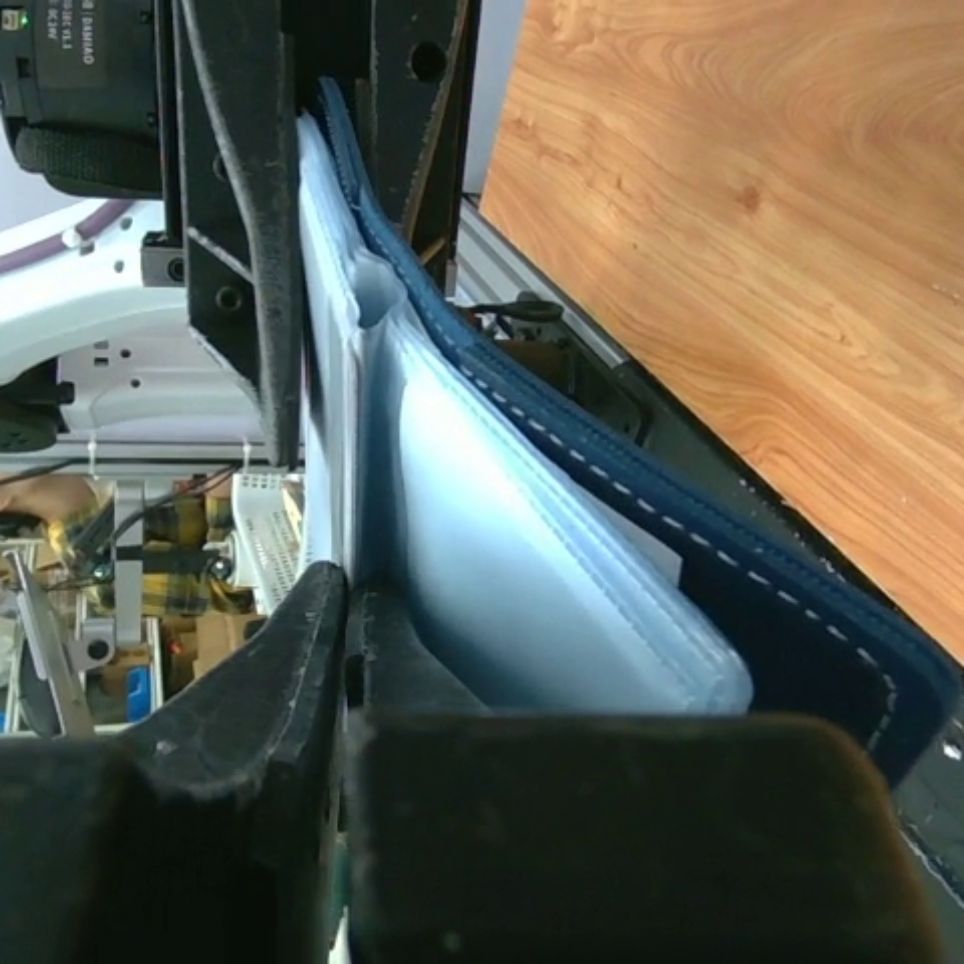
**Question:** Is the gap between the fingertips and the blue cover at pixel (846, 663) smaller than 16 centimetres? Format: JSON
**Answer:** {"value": true}

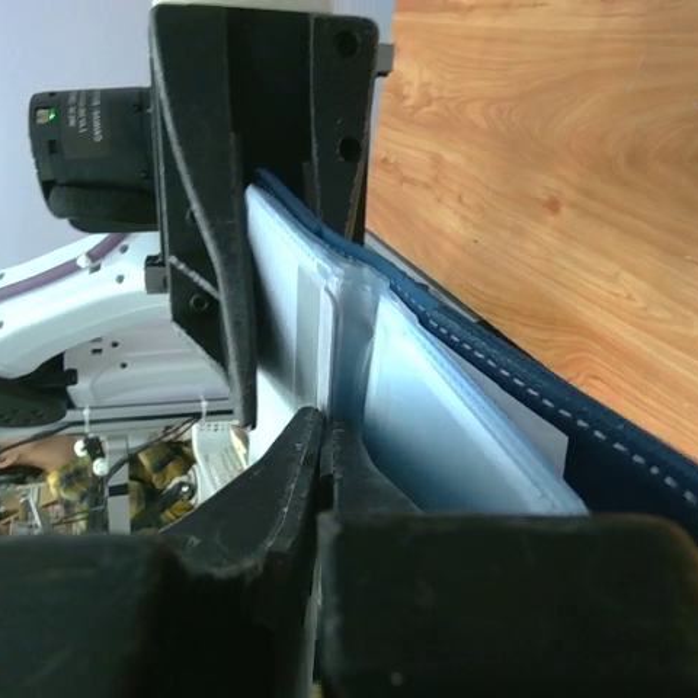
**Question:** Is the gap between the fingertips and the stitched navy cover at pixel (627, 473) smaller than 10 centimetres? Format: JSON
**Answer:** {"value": true}

